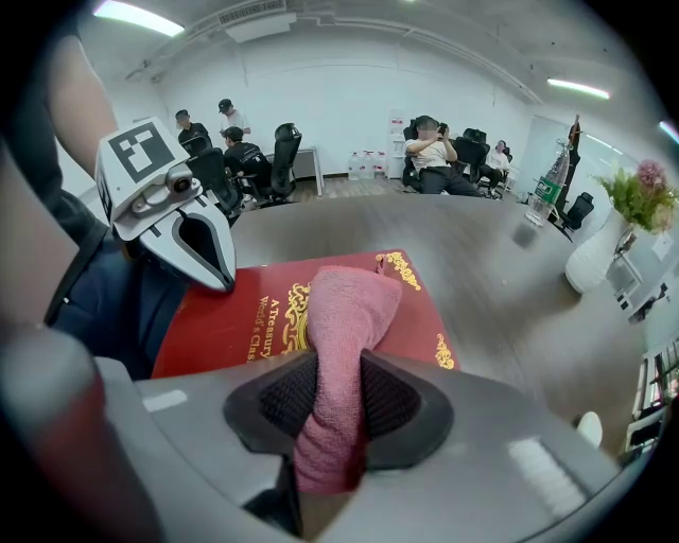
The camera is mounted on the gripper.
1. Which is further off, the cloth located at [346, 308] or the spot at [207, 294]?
The spot at [207, 294]
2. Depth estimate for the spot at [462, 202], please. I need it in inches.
Approximately 15.7 inches
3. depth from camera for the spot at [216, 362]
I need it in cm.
Approximately 10.5 centimetres
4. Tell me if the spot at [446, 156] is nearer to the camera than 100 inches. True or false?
True
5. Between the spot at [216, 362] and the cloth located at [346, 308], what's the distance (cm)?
Approximately 12.0 centimetres
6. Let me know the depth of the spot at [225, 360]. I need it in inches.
Approximately 4.2 inches
